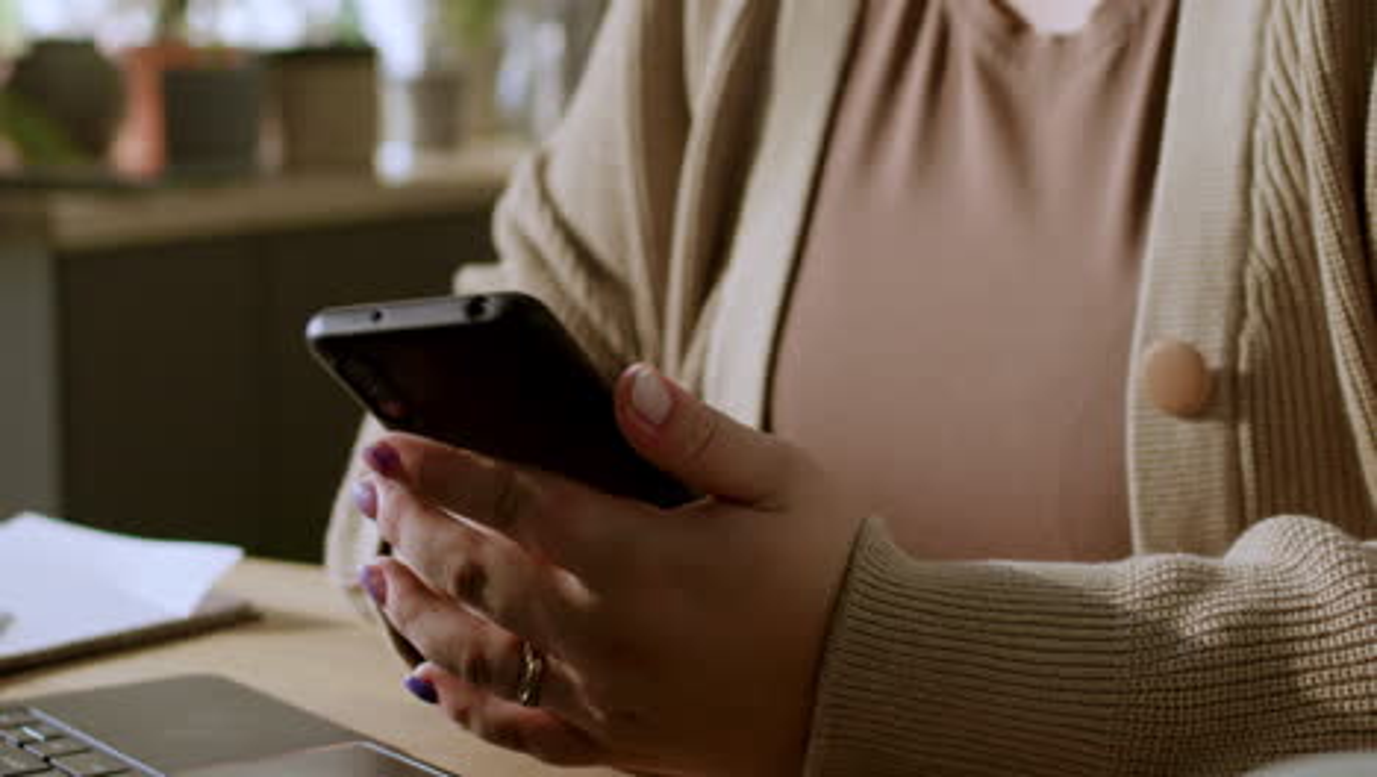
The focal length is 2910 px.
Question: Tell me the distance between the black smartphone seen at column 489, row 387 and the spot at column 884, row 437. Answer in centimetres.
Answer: 31.5

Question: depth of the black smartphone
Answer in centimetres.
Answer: 87.7

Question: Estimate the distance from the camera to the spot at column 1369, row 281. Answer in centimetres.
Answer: 107.4

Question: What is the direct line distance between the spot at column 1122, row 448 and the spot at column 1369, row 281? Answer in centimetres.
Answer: 11.3

